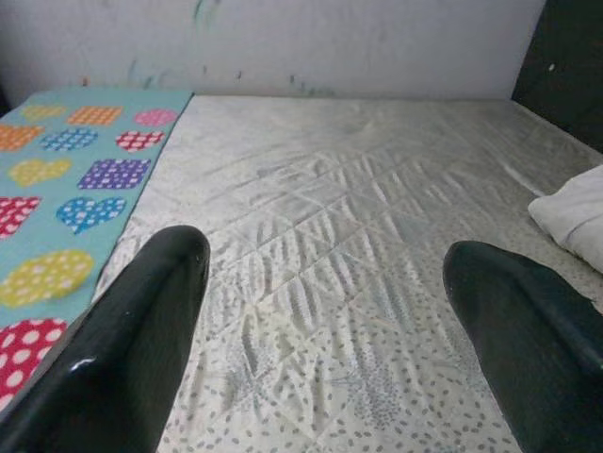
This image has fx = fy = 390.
The point at (137,263) lies at roughly 3.1in from the camera.
The point at (451,256) lies at roughly 3.8in from the camera.
The point at (232,240) lies at roughly 27.1in from the camera.
The point at (40,210) lies at roughly 28.9in from the camera.
The point at (290,285) lies at roughly 23.8in from the camera.
The point at (537,308) lies at roughly 2.7in from the camera.
